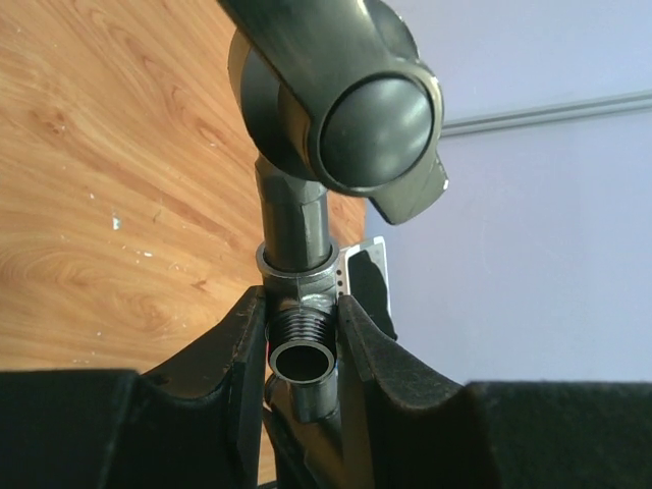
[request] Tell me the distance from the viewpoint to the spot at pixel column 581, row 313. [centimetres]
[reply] 82.2 centimetres
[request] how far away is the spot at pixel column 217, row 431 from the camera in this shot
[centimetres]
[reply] 6.4 centimetres
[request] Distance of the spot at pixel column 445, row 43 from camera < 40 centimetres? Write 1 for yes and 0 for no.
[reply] 0
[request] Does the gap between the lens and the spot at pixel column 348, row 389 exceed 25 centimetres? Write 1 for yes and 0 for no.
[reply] 0
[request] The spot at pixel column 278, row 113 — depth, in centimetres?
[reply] 8.8 centimetres
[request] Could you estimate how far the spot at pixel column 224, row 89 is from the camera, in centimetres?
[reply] 48.9 centimetres
